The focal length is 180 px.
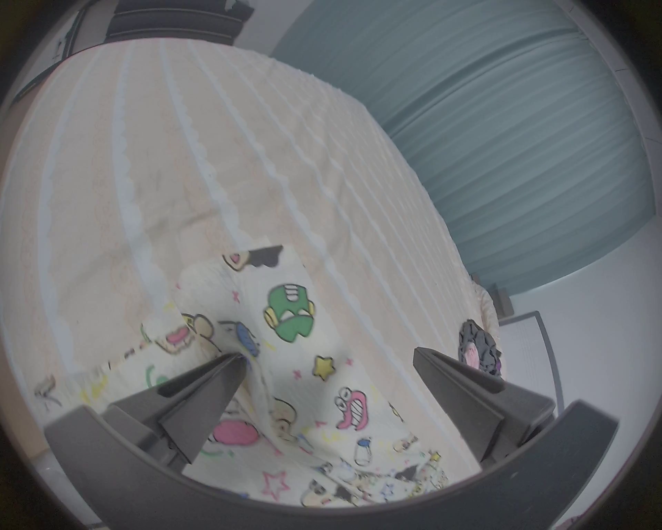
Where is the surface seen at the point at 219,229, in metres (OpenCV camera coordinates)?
(-0.091, -0.029, 0.131)

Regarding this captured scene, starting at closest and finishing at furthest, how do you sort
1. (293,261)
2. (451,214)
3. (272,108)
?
1. (293,261)
2. (272,108)
3. (451,214)

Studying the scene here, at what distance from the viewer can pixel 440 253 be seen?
0.611 meters

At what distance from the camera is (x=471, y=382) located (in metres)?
0.047

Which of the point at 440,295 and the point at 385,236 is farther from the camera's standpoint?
the point at 440,295

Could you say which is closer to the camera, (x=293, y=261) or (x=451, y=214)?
(x=293, y=261)

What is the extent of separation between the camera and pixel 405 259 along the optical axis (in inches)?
13.77

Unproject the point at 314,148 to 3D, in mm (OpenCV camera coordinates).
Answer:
(-27, -202, 276)

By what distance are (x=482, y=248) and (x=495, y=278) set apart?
402mm

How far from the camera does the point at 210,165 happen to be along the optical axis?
14.0 centimetres

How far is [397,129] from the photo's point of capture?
109.2cm

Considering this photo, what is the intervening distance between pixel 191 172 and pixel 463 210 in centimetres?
157.2

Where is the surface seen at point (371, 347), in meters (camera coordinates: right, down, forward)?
(0.049, 0.098, 0.199)

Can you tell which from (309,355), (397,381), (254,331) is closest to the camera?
(254,331)

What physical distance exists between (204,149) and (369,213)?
269 millimetres

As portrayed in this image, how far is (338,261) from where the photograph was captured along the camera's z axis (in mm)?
215

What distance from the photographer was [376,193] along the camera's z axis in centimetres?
37.8

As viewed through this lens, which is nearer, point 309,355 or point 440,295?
point 309,355

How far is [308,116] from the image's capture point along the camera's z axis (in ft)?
1.040

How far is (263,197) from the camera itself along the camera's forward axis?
17.3 centimetres

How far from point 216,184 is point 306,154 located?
0.547 feet

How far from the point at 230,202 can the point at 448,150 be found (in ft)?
4.854

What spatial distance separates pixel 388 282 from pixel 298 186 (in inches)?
7.58
